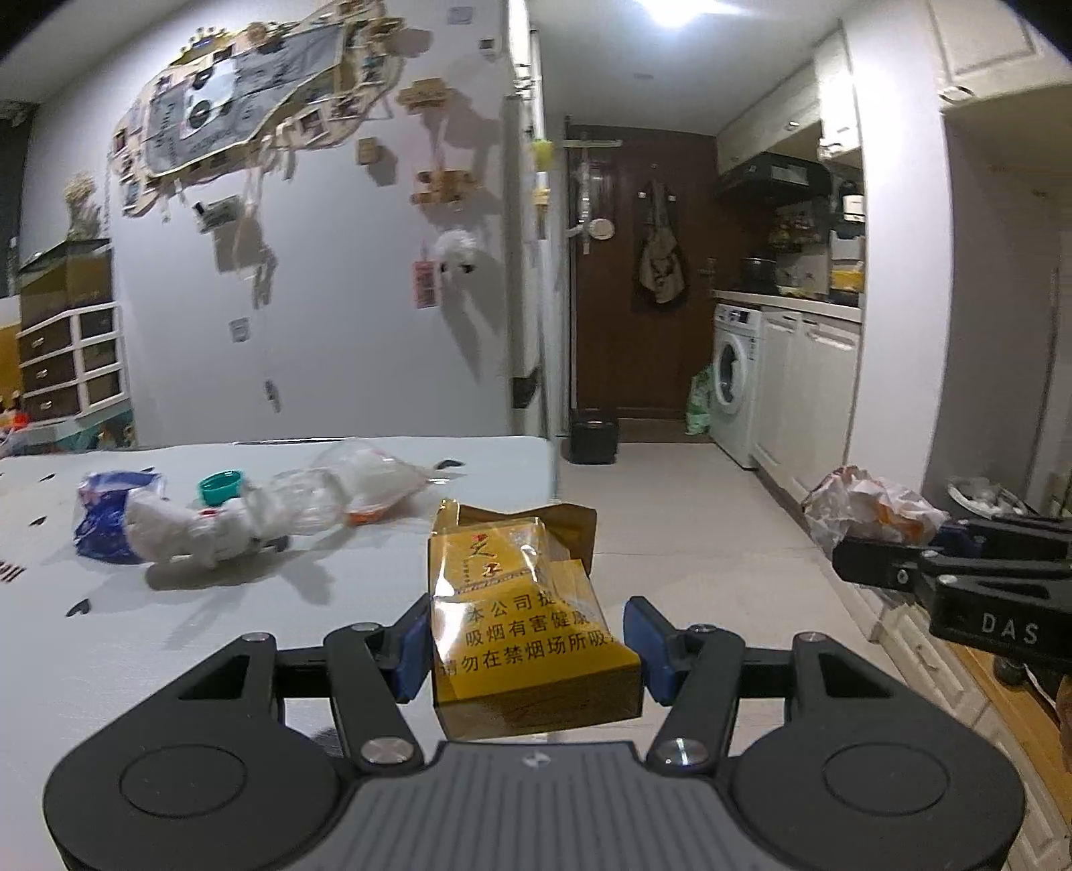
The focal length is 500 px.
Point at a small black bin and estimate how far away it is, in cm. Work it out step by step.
Location: (593, 439)
Endpoints: (567, 437), (618, 437)
Span in the image = 618 - 567 = 51 px
Physical span ≈ 26.8 cm
Depth = focal length × physical span / span in the image = 500 × 26.8 / 51 = 262.7 cm
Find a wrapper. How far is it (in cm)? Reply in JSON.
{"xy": [871, 505], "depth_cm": 16.9}
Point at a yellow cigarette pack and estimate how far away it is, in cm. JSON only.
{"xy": [529, 622], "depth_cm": 11.9}
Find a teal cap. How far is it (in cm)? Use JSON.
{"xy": [221, 483], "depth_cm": 43.8}
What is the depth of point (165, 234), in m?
0.924
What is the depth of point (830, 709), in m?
0.064
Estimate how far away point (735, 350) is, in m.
2.397
